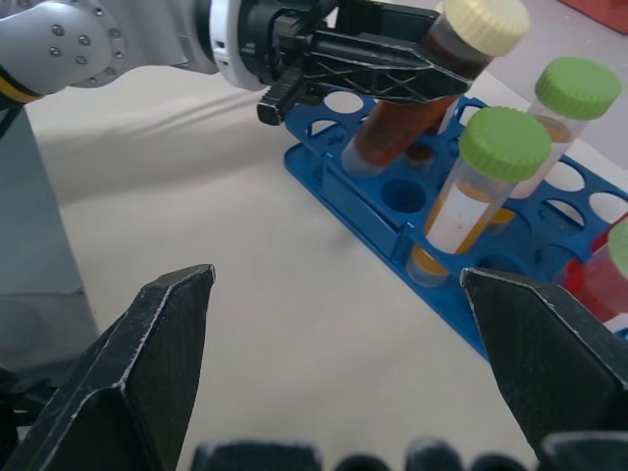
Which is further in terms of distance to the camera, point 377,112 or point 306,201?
point 306,201

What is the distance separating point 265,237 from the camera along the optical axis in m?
0.26

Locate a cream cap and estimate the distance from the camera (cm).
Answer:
(392, 132), 20.8 cm

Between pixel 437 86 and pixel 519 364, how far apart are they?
0.13 metres

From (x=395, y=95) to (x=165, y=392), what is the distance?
158 mm

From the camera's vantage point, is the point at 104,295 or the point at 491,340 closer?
the point at 491,340

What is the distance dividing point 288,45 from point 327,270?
134 mm

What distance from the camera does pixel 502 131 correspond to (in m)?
0.16

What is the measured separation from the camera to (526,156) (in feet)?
0.50

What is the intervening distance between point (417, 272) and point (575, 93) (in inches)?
4.76

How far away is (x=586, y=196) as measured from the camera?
24.1 cm

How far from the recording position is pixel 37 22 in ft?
0.61

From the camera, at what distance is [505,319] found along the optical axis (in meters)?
0.08

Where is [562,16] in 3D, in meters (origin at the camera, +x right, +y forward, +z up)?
(0.289, 0.438, 0.251)

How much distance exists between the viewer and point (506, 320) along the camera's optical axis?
8.3 centimetres

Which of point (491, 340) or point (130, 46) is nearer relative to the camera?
point (491, 340)

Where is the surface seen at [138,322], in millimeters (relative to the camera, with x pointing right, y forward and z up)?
(-29, 66, -15)

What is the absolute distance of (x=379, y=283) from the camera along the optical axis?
250 mm
